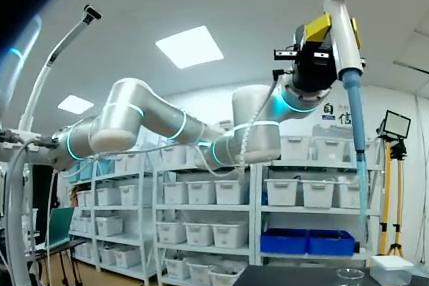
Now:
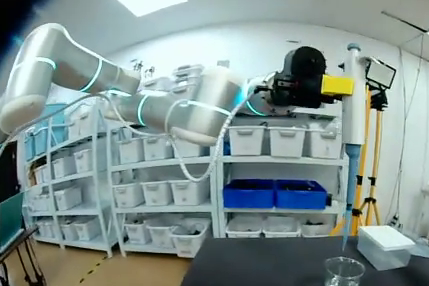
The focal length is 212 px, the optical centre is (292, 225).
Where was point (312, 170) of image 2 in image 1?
[341, 220]
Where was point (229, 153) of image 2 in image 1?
[266, 203]
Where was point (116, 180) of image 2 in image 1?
[159, 218]
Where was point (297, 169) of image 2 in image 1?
[328, 219]
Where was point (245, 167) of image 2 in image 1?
[281, 217]
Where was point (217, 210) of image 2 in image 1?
[254, 254]
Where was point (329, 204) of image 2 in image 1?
[357, 251]
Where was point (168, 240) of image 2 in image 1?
[206, 278]
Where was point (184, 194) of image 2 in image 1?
[224, 237]
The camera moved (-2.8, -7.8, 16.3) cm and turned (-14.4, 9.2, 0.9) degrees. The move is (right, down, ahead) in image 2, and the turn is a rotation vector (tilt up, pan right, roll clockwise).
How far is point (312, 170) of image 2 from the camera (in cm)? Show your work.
In image 1: (341, 220)
Lens distortion: small
With the camera's turn undone = (341, 220) rotated by (14.4, -9.2, -0.9) degrees = (307, 165)
Parallax in x = 307 - 312 = -5 px, too small to triangulate
Depth by eye: about 222.4 cm
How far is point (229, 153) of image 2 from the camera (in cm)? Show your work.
In image 1: (266, 203)
Lens distortion: too large to triangulate
Depth by eye: about 160.4 cm
